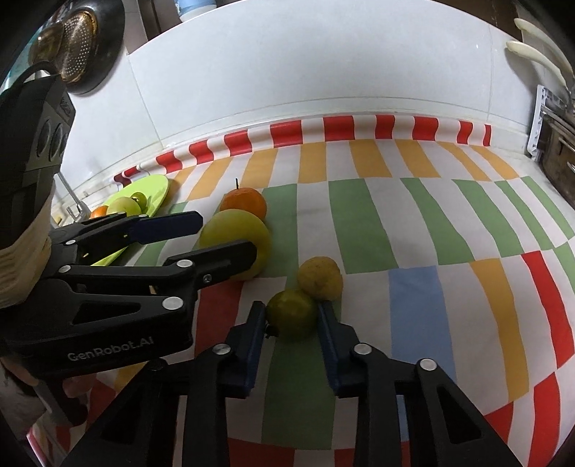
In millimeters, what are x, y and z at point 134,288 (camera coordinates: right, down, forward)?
(-63, 21, 73)

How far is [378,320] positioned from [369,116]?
265 millimetres

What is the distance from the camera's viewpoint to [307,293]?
121mm

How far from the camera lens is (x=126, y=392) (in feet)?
0.145

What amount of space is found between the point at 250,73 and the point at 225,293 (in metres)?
0.288

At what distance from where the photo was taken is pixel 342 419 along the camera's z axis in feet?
0.262

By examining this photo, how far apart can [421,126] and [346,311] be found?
0.292 metres

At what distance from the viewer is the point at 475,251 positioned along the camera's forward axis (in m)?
0.130

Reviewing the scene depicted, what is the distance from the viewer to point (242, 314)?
0.136 m

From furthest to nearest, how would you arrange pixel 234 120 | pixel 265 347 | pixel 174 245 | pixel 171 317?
pixel 234 120
pixel 174 245
pixel 265 347
pixel 171 317

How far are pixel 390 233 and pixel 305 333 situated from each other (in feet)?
0.333

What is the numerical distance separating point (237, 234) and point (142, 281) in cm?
6.7

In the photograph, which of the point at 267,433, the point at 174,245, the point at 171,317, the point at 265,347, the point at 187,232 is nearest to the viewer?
the point at 171,317

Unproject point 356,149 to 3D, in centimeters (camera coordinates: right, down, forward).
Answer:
(9.0, -11.0, 26.7)

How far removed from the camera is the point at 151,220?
0.134 meters

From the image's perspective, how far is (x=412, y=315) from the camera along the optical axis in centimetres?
11.2

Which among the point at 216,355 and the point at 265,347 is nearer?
the point at 216,355

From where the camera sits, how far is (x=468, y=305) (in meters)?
0.104

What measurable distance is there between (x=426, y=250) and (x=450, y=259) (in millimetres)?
21

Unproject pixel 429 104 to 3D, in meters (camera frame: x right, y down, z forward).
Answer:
(0.215, -0.203, 0.247)

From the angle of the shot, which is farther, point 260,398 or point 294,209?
point 294,209

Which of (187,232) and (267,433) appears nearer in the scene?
(267,433)

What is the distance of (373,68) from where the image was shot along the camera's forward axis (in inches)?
9.05
